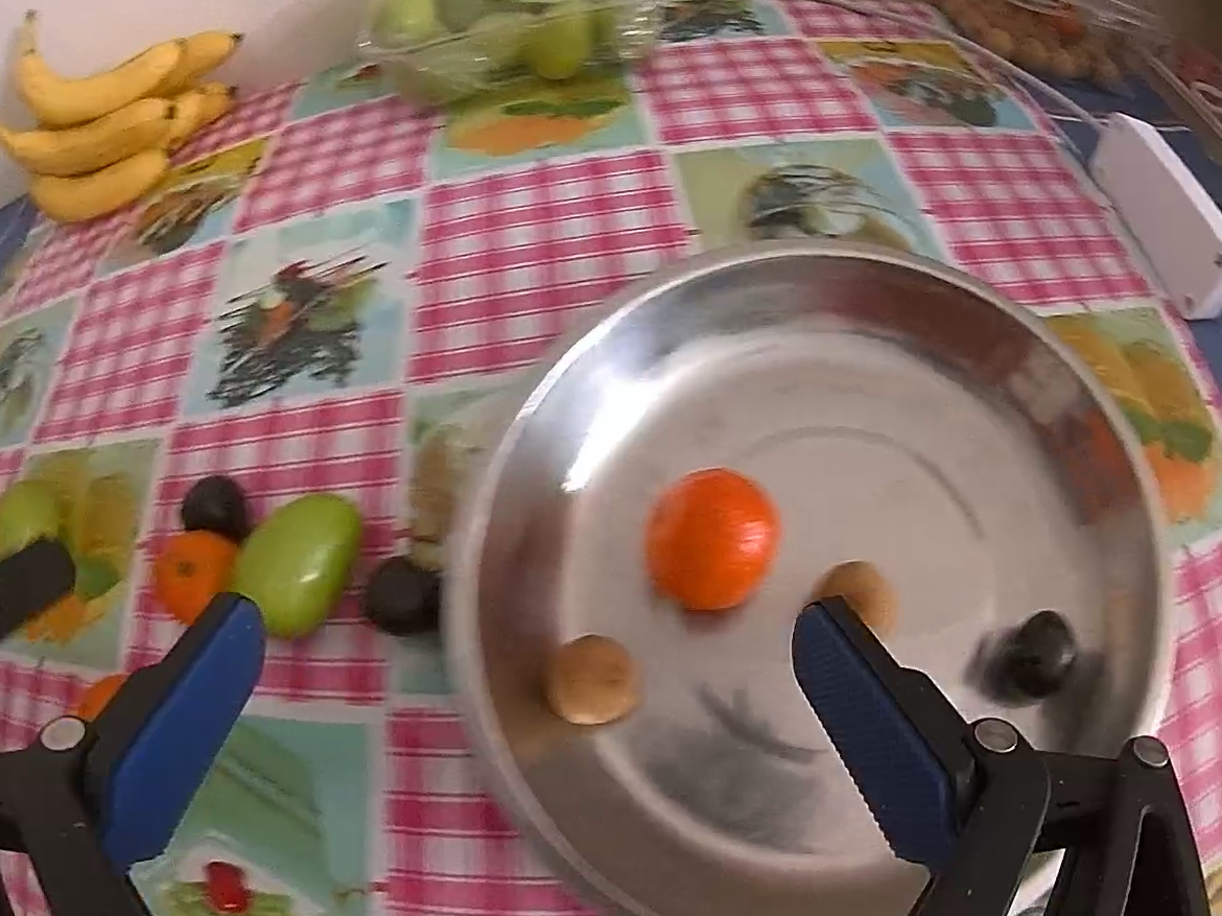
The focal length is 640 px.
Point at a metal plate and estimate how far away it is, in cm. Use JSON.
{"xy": [915, 424], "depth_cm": 19.7}
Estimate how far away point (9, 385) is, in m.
0.327
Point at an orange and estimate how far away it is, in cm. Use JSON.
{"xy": [711, 538], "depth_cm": 16.2}
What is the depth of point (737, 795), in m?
0.152
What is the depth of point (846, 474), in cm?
19.6
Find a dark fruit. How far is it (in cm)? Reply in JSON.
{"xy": [212, 505], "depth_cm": 21.8}
